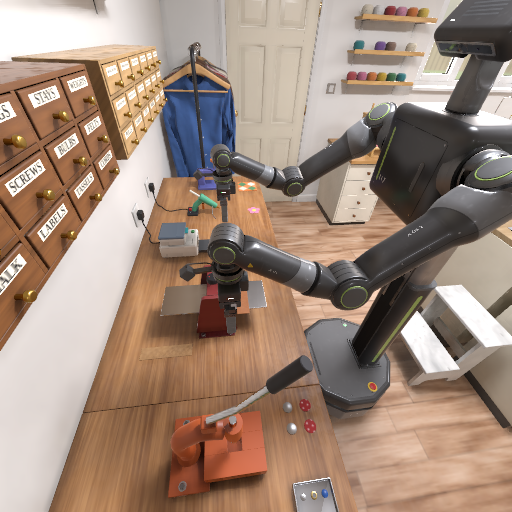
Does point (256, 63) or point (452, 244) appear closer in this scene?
point (452, 244)

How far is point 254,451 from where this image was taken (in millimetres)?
584

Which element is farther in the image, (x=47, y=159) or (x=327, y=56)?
(x=327, y=56)

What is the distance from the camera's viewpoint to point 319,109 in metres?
2.576

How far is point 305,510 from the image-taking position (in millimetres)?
540

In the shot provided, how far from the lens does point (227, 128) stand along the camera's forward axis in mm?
1872

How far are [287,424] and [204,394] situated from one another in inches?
9.46

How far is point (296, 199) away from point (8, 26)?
2934 mm

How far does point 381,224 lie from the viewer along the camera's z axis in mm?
2936

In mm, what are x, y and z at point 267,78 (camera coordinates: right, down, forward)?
(108, -1667, 2346)

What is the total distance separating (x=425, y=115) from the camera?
614mm

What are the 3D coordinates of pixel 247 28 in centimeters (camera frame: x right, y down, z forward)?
(-7.1, -191.0, 209.7)

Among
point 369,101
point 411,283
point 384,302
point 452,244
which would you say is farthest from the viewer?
point 369,101

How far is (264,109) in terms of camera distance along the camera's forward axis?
2.515m

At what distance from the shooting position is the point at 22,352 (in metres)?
0.488

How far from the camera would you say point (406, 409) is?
147.1cm

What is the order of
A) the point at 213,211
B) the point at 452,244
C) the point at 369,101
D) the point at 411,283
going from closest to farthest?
the point at 452,244, the point at 411,283, the point at 213,211, the point at 369,101

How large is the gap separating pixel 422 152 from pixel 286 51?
226.3 centimetres

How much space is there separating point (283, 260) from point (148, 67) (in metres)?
0.842

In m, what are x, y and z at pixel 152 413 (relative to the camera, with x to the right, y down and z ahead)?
(-0.277, 0.422, 0.669)

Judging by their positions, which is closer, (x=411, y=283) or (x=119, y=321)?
(x=119, y=321)

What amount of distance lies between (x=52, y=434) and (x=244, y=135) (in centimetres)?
270.7

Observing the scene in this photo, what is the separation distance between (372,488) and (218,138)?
2252 millimetres
